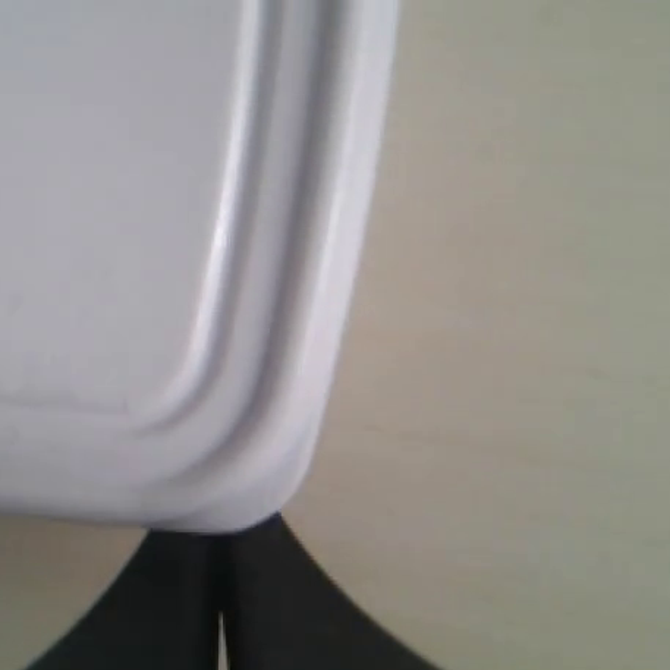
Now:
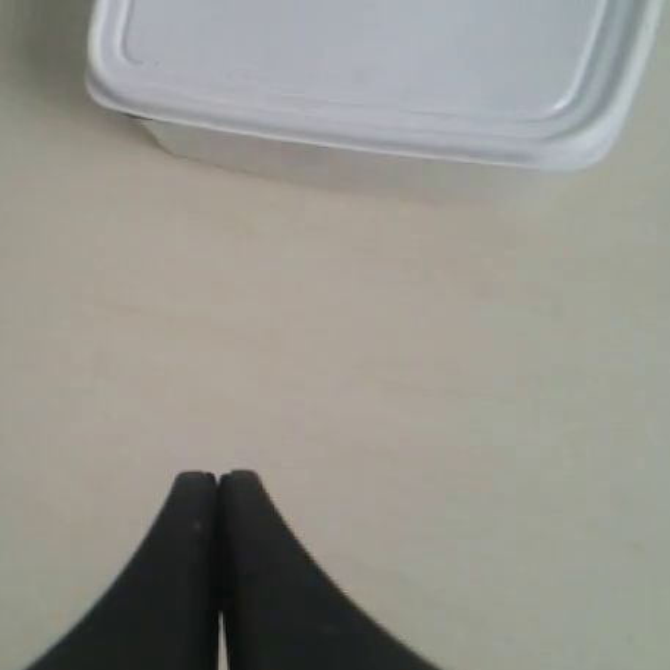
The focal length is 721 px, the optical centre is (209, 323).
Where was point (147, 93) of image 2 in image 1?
out of view
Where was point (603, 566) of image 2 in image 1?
out of view
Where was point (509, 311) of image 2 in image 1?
out of view
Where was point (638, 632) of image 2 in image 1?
out of view
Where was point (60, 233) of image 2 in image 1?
out of view
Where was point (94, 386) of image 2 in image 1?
out of view
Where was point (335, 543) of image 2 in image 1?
out of view
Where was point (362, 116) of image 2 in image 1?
out of view
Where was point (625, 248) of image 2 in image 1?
out of view
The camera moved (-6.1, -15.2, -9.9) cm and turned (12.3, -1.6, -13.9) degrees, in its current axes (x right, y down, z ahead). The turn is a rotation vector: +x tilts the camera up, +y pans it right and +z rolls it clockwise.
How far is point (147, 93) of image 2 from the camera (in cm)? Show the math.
In image 1: out of view, so can't triangulate
Depth by eye ≈ 26.8 cm
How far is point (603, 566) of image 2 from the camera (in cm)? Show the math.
In image 1: out of view, so can't triangulate
Depth by eye ≈ 25.9 cm
